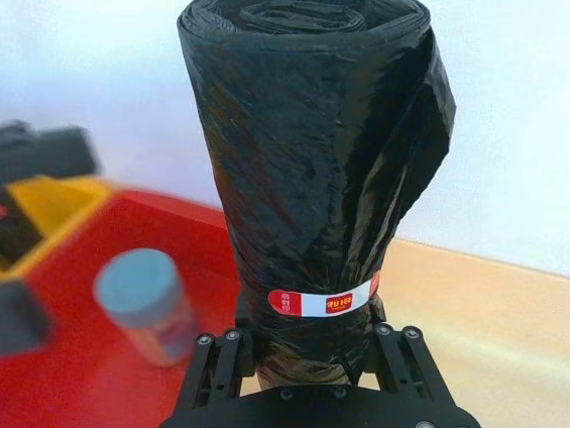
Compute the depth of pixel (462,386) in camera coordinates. About 264 millimeters.
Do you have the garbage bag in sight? Yes
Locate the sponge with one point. I don't see a sponge.
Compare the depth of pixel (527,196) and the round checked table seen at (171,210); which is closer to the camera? I don't see a round checked table.
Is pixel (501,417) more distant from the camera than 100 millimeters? Yes
